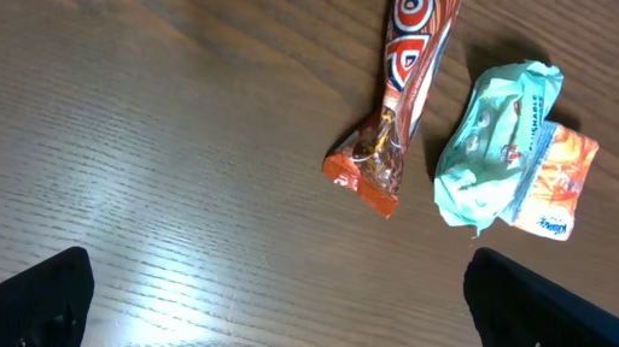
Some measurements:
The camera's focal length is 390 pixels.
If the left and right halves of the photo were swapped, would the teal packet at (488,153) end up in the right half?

no

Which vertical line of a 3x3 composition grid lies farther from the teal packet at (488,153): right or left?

left

